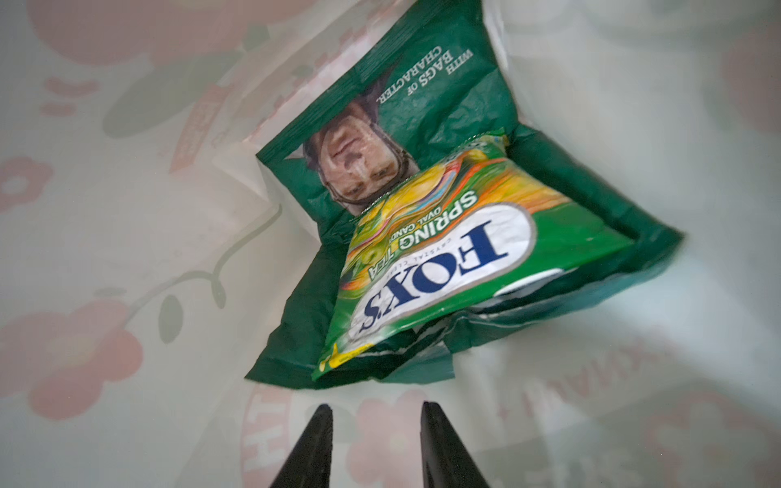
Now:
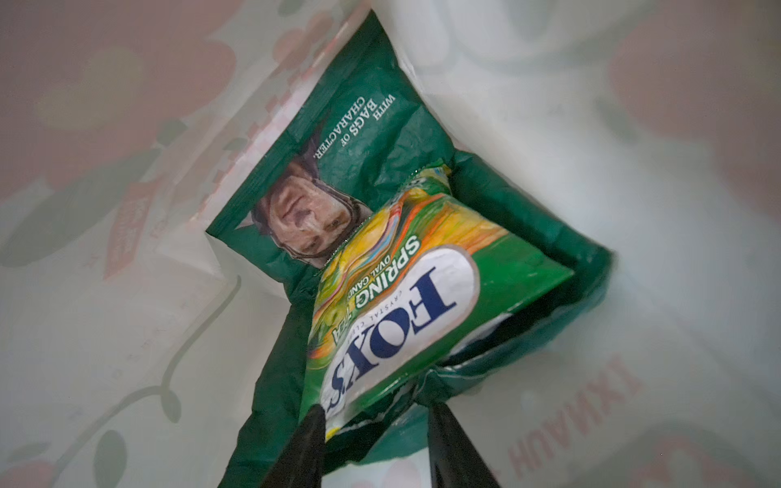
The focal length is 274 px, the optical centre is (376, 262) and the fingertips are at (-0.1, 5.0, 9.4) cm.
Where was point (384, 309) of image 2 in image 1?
[429, 252]
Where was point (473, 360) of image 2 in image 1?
[511, 311]
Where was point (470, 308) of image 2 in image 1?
[522, 259]
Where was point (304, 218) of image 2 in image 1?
[353, 162]
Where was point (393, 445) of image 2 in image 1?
[414, 373]
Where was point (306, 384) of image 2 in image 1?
[337, 310]
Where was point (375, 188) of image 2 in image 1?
[428, 146]
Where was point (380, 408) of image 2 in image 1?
[402, 344]
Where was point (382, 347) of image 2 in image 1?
[424, 283]
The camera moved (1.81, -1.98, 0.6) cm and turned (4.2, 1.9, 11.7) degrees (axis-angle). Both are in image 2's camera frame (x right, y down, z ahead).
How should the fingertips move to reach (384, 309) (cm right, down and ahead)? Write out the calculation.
Same point in image 1: (429, 252)
Lens distortion: small, but non-square pixels can throw off triangulation
Depth ≈ 13.0 cm
Right of the camera = (x − centre x) × depth ÷ focal length = (384 − 376) × 13.0 ÷ 274 = 0.4 cm
Down from the camera = (y − centre y) × depth ÷ focal length = (309 − 262) × 13.0 ÷ 274 = 2.2 cm
Offset = (right, down, depth) − fingertips = (0.4, 2.2, 13.0) − (-0.1, 5.0, 9.4) = (0.5, -2.8, 3.6) cm
Between the fingers? no
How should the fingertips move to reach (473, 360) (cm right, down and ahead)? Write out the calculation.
Same point in image 1: (511, 311)
Lens distortion: small
Without the rotation = (511, 311) rotated by (-4.2, -1.9, -11.7) degrees = (511, 303)
Shift in y = 303 − 360 = -57 px
Pixels from centre = 303 − 262 = 41 px
Depth = (focal length × move down − pixels from centre × move ahead) ÷ shift = (274 × (-1.98) − 41 × 0.6) ÷ (-57) = (-542.52 − 24.6) ÷ (-57) = -567.12 ÷ (-57) = 9.9 cm
Right of the camera ≈ 3.5 cm
Down from the camera ≈ 3.3 cm
Offset = (right, down, depth) − fingertips = (3.5, 3.3, 9.9) − (-0.1, 5.0, 9.4) = (3.6, -1.7, 0.5) cm
Between the fingers? maybe
